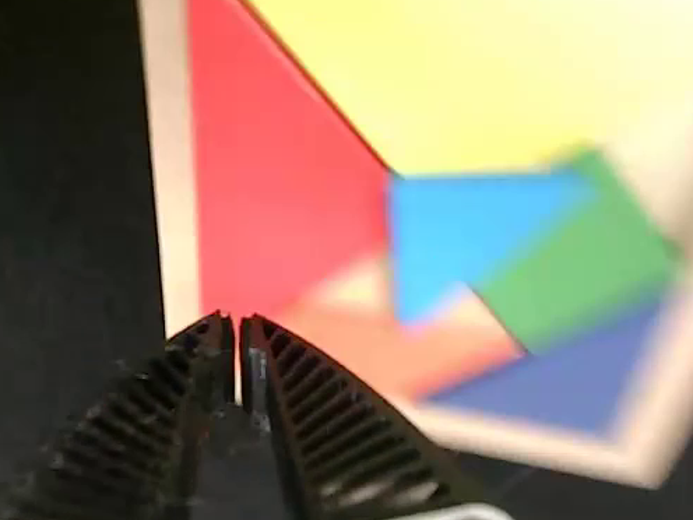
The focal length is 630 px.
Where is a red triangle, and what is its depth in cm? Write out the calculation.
Position in the image: (268, 189)
Endpoints: (193, 133), (351, 127)
Size in the image = sqrt((351 - 193)^2 + (133 - 127)^2) = 158 px
Physical size ≈ 3.2 cm
Depth = focal length * physical size / size in the image = 630 * 3.2 / 158 = 12.8 cm
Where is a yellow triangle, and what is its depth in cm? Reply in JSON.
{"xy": [464, 63], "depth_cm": 11.5}
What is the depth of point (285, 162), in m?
0.130
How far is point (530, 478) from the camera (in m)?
0.175
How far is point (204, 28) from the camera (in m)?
0.118
